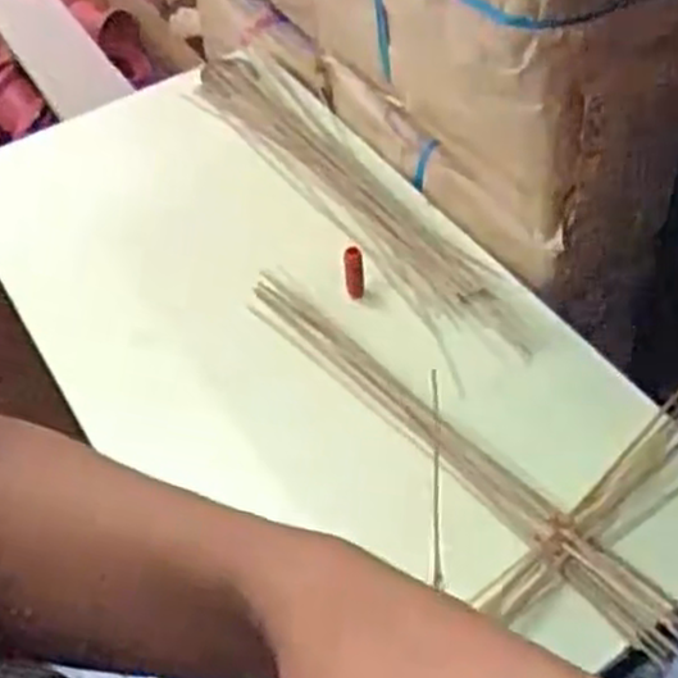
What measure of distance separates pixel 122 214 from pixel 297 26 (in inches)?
13.51

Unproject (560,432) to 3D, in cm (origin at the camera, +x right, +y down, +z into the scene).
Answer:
(17.8, 7.4, 75.5)

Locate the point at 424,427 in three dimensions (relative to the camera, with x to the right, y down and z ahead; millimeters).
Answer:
(72, 72, 789)

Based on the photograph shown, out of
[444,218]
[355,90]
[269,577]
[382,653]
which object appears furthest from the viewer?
[355,90]

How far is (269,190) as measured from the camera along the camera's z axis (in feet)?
3.27

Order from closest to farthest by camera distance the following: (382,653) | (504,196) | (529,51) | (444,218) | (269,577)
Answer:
(382,653) → (269,577) → (529,51) → (504,196) → (444,218)

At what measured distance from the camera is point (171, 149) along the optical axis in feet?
3.51

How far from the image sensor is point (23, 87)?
4.536 feet

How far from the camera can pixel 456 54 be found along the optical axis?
74.4cm

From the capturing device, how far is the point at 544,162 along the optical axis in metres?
0.76

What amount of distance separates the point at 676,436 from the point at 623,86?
0.908 feet

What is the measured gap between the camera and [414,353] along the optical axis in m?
0.82

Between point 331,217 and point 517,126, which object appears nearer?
point 517,126

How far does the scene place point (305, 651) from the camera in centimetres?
24.6

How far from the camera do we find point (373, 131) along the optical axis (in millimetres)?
1003

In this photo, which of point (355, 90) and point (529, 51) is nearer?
point (529, 51)

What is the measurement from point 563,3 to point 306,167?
1.334 ft

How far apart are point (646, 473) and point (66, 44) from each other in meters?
1.11

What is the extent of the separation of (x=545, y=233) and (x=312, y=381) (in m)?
0.25

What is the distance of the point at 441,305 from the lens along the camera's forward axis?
33.92 inches

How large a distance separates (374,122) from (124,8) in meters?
0.84

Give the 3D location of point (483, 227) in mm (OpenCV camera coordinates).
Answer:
(141, -108, 895)

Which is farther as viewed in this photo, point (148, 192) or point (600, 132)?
point (148, 192)
